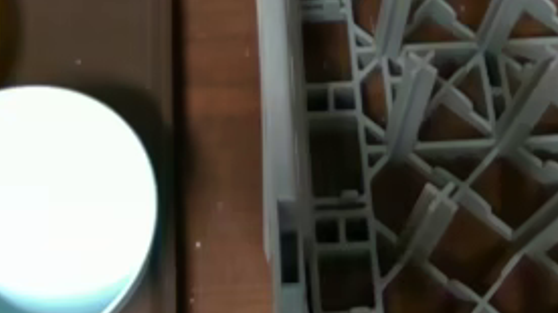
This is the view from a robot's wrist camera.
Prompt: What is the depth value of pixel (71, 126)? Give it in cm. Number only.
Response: 30.2

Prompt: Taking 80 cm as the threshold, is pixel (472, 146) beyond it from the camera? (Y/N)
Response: N.

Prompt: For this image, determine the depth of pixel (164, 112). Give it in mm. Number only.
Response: 339

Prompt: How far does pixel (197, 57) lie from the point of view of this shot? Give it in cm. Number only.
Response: 35.6

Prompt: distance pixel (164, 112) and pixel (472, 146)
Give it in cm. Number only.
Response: 15.4

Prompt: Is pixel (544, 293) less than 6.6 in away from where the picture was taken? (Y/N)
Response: N.

